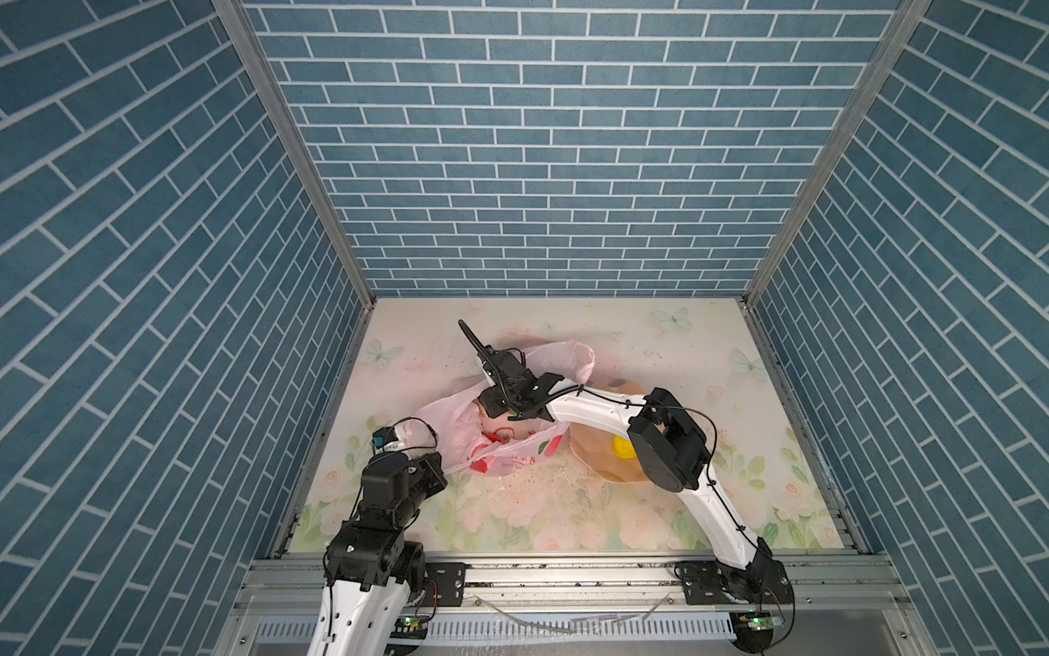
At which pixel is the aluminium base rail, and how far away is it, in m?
(281, 585), 0.763 m
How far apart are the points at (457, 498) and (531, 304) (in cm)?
59.9
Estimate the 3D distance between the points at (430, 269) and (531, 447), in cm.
65.9
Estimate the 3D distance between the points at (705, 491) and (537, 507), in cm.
37.8
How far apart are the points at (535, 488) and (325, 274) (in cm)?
76.2
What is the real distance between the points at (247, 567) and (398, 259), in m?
0.780
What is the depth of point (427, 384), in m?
1.053
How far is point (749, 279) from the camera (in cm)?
123.3
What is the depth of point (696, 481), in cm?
58.6
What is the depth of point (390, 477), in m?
0.581
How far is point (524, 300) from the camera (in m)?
1.259
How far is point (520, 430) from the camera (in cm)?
95.9
